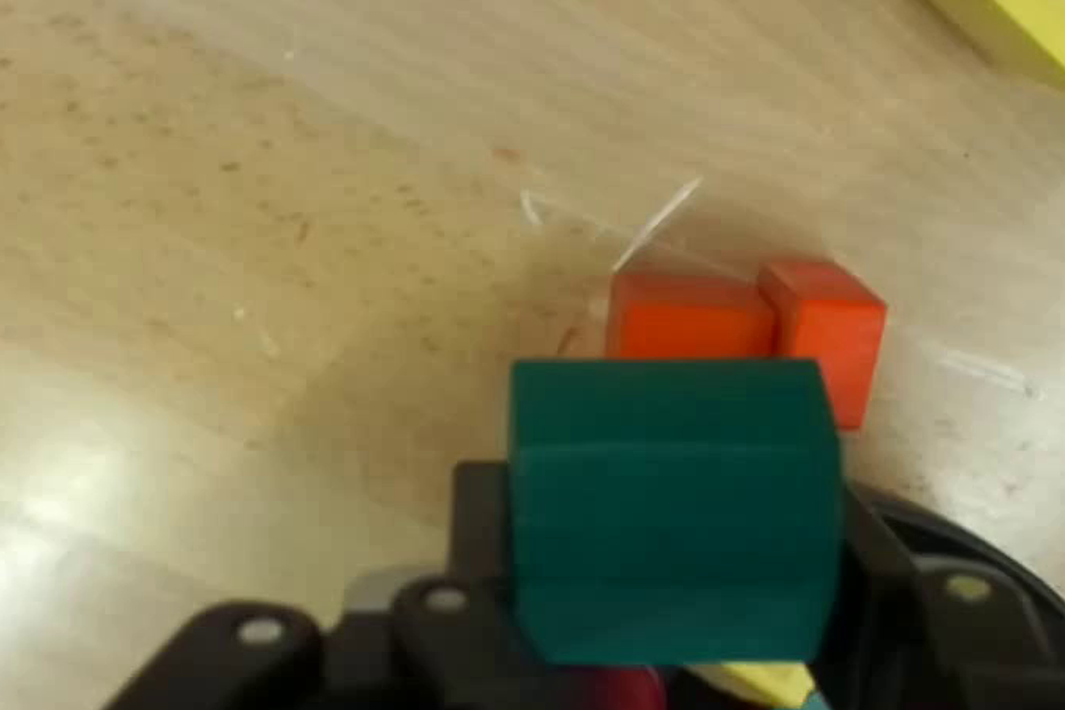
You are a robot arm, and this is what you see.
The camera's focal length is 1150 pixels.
Query: How wide should I open the fingers to get around the green block? A rough figure will do.
Result: 4 cm
Query: Tell me how far into the scene the green block sits, measured from the camera. A rough figure will do.
Result: 15 cm
